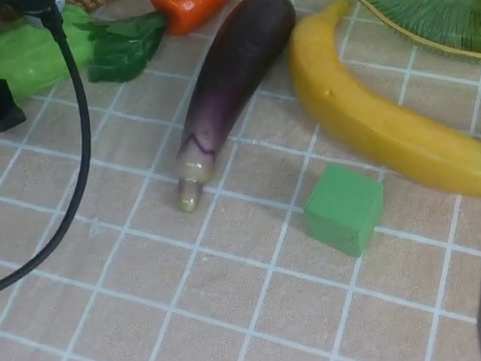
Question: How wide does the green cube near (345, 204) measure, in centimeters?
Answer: About 4.1 cm.

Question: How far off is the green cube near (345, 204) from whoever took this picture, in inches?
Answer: Close to 16.9 in.

